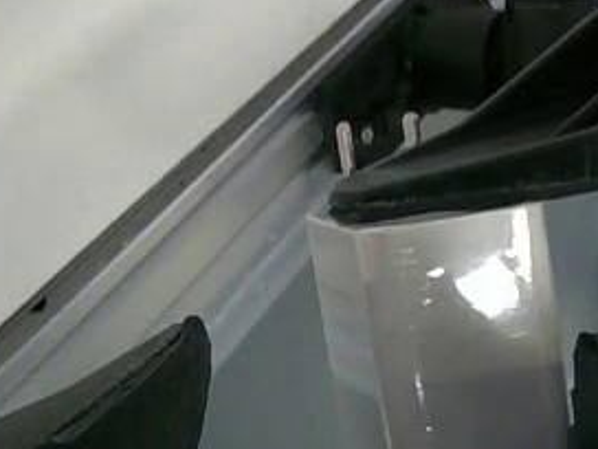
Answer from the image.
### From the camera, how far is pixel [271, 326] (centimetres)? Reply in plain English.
The distance between the lens and pixel [271, 326] is 47.6 cm.

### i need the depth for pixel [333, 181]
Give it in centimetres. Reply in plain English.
The distance from the camera to pixel [333, 181] is 50.4 cm.

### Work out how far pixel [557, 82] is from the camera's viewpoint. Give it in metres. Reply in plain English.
Relative to the camera, pixel [557, 82] sits at a depth of 0.157 m.

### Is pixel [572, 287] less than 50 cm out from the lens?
No

